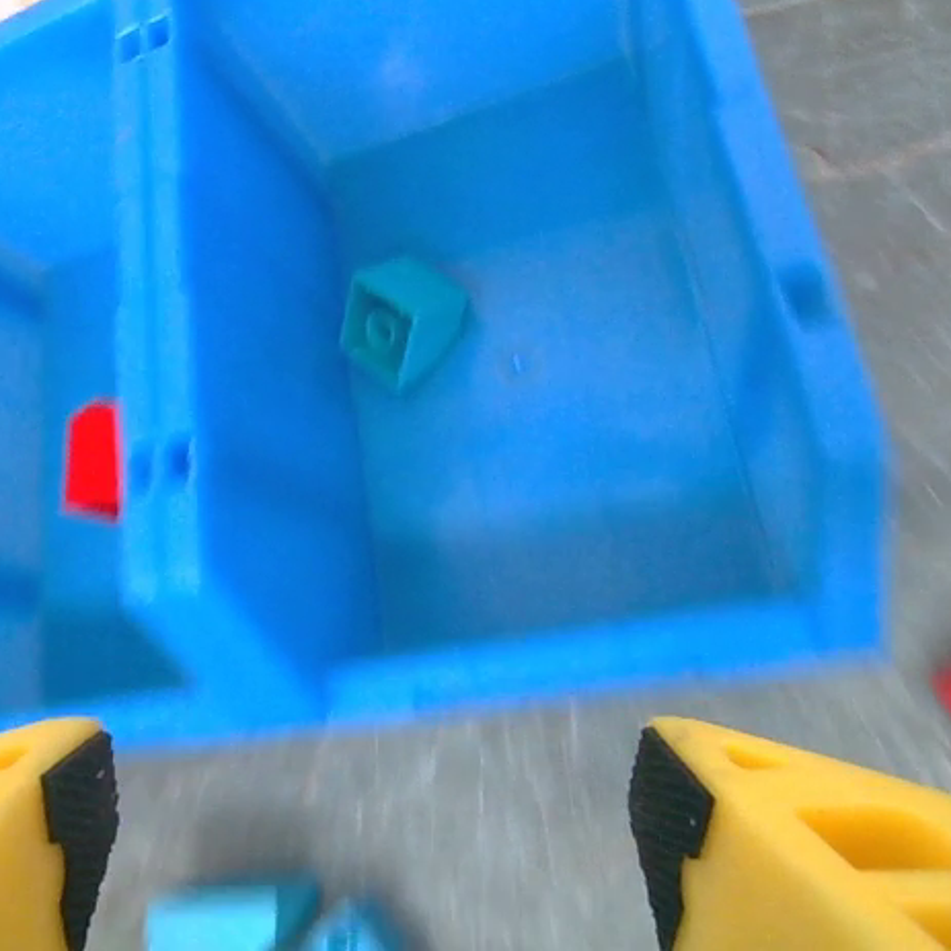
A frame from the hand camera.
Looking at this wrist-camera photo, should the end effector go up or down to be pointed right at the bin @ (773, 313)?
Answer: Up
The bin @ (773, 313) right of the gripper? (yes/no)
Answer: Yes
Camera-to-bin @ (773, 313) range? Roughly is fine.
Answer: 16 cm
